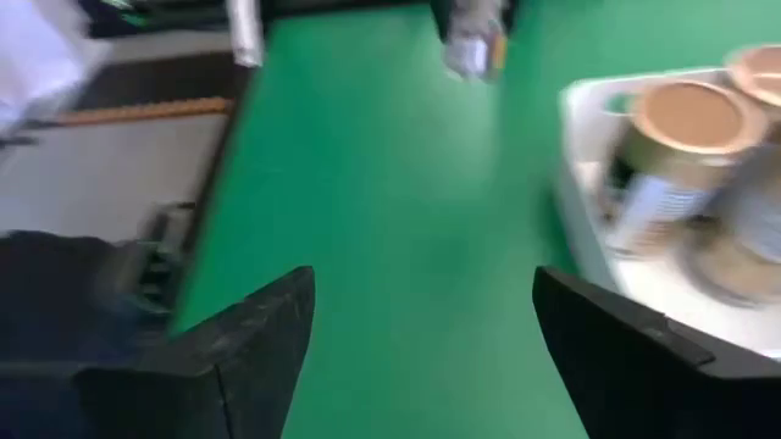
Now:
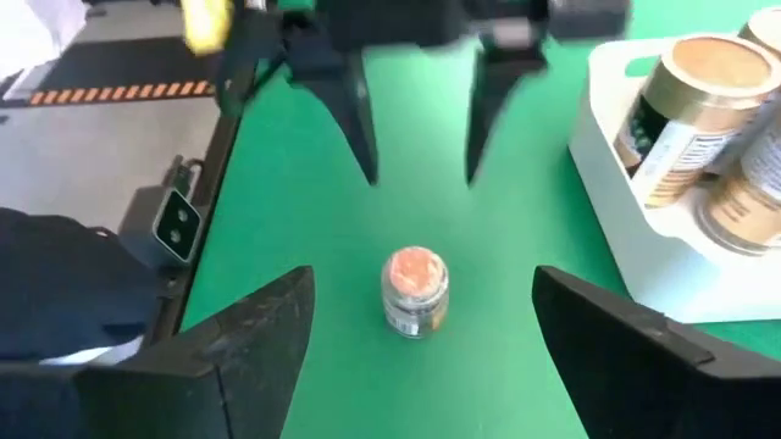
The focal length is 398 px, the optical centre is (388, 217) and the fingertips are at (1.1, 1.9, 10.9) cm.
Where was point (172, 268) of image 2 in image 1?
[150, 318]
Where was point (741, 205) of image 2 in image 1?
[729, 258]
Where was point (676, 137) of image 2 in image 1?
[650, 190]
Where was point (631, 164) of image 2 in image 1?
[608, 212]
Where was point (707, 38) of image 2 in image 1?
[681, 84]
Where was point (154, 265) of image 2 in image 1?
[129, 317]
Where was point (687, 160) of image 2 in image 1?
[666, 212]
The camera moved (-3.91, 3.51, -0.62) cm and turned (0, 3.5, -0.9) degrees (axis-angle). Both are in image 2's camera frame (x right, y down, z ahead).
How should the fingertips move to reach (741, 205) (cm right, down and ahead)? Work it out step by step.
In image 1: (729, 258)
Lens distortion: small
Without the rotation = (729, 258) rotated by (0, -3.5, 0.9) degrees = (688, 261)
Parallax in y = 261 - 205 = 56 px
Pixels from centre = 261 - 217 = 44 px
Depth = (focal length * move down - pixels from centre * move ahead) / parallax = (398 * 3.51 - 44 * (-0.62)) / 56 = (1396.98 - (-27.28)) / 56 = 1424.26 / 56 = 25.4 cm
Right of the camera ~ 22.8 cm
Down from the camera ~ -0.8 cm
From the fingertips = (right, down, depth) - fingertips = (22.8, -0.8, 25.4) - (1.1, 1.9, 10.9) = (21.7, -2.7, 14.5) cm
Would closing now pinch that exact spot? no
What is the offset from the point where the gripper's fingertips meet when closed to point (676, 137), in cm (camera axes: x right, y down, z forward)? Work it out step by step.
In image 1: (650, 190)
Lens distortion: small
Without the rotation = (650, 190) rotated by (0, -3.5, 0.9) degrees = (617, 195)
Parallax in x = 617 - 676 = -59 px
Pixels from centre = 617 - 388 = 229 px
Depth = (focal length * move right - pixels from centre * move ahead) / parallax = (398 * (-3.91) - 229 * (-0.62)) / (-59) = (-1556.18 - (-141.98)) / (-59) = -1414.2 / (-59) = 24.0 cm
Right of the camera ~ 17.6 cm
Down from the camera ~ -4.9 cm
From the fingertips = (right, down, depth) - fingertips = (17.6, -4.9, 24.0) - (1.1, 1.9, 10.9) = (16.5, -6.8, 13.1) cm
Would closing now pinch that exact spot? no
